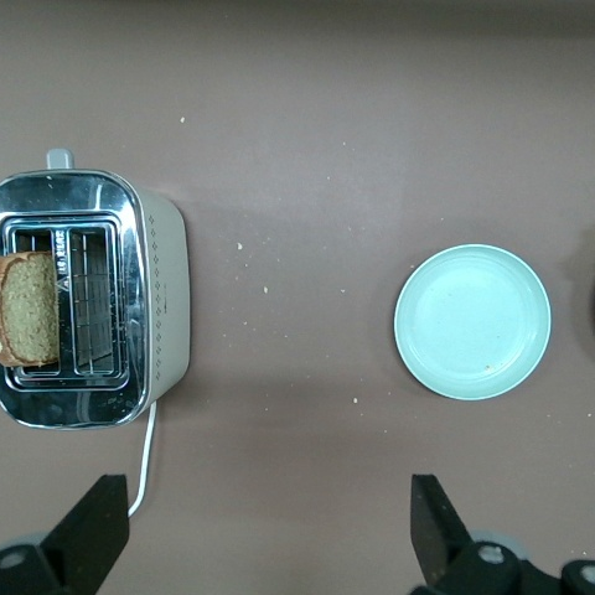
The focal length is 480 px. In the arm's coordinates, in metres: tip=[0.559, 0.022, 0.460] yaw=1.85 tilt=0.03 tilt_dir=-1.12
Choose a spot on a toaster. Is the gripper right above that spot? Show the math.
Toaster: pixel (155, 298)
Where the gripper would land: (304, 316)
Offset right in the image ≈ -0.144 m
Offset up in the image ≈ 0.040 m
Image right, in the arm's axes = (cos(yaw), sin(yaw)) = (cos(1.85), sin(1.85)) = (-0.276, 0.961)
Image up, in the arm's axes = (-sin(yaw), cos(yaw)) = (-0.961, -0.276)
Move = offset right × image right + offset up × image up = -0.144 × (-0.276, 0.961) + 0.040 × (-0.961, -0.276) = (0.001, -0.149) m
Goal = tip + move = (0.559, 0.022) + (0.001, -0.149) = (0.560, -0.127) m
Distance to move = √(0.001² + (-0.149)²) = 0.149 m
Lined up (within 0.02 m)? 0.149 ≥ 0.02, so no
